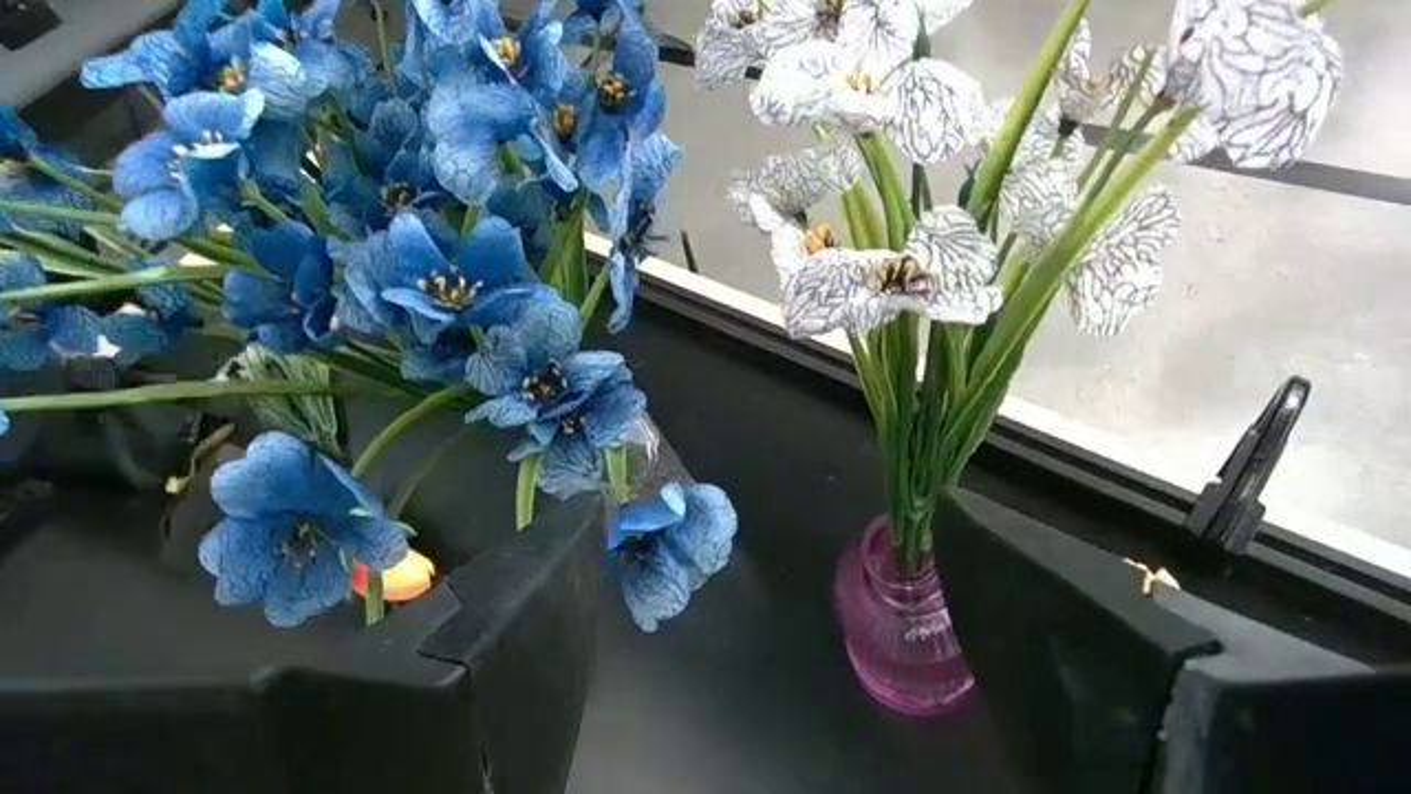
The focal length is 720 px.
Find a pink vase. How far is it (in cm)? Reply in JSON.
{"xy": [894, 616], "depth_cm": 26.6}
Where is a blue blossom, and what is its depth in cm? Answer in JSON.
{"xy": [305, 526], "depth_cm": 13.7}
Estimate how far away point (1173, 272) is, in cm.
142.1
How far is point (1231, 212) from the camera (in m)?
1.468
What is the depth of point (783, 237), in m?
0.150
